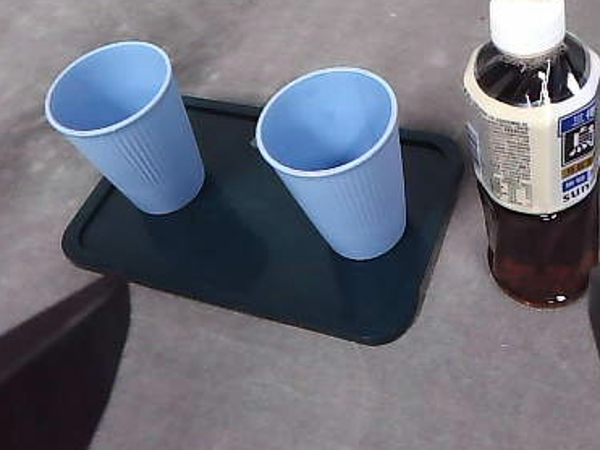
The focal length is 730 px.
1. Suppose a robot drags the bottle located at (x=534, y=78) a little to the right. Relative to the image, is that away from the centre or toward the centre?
Away from the centre
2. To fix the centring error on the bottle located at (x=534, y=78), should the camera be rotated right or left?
Right
